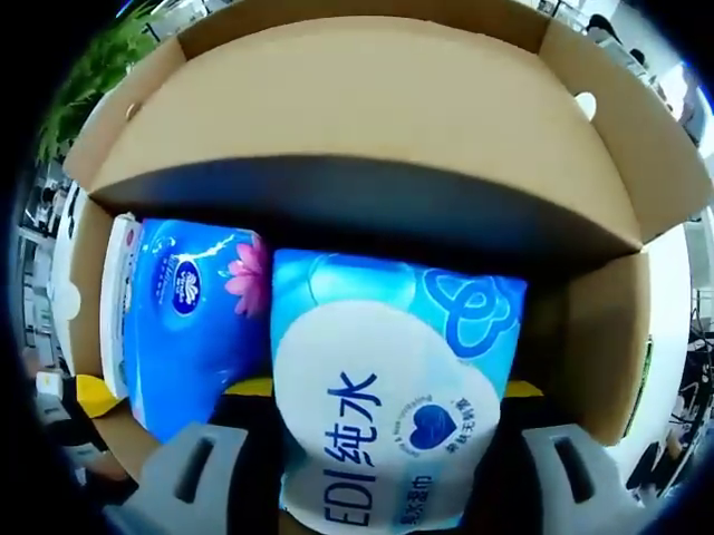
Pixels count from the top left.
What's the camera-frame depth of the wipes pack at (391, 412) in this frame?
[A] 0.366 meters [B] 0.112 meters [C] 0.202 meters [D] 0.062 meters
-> D
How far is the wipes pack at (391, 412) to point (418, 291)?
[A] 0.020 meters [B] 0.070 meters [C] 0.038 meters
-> C
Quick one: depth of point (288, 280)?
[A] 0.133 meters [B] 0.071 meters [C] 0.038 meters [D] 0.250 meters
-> B
